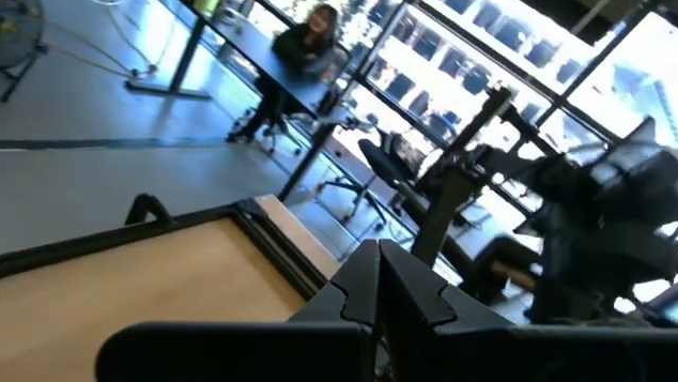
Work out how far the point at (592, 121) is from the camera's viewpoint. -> Maybe 279.2 centimeters.
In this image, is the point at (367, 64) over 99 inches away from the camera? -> yes
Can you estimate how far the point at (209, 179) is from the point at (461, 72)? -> Roughly 237.2 centimeters.
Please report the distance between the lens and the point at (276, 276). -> The depth is 68.0 centimeters.
